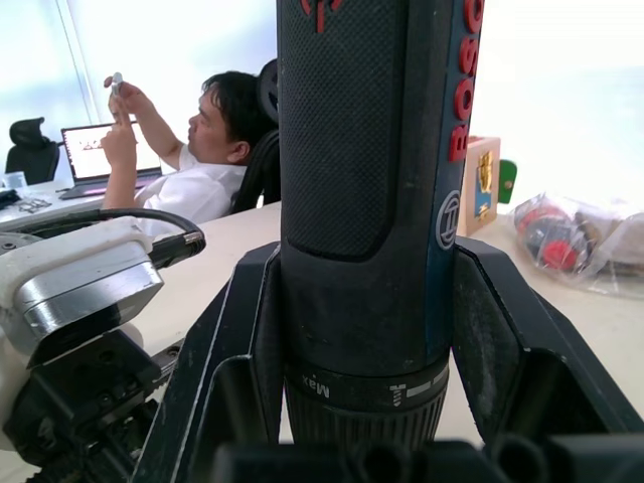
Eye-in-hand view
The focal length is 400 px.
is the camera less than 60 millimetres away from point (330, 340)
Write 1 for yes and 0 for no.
0
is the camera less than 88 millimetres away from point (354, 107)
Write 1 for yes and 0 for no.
1
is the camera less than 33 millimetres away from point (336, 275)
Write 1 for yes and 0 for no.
0
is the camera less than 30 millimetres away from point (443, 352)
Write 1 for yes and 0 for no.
0
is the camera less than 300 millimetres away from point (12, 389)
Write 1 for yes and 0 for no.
1
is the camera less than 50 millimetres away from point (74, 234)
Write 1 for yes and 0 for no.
0
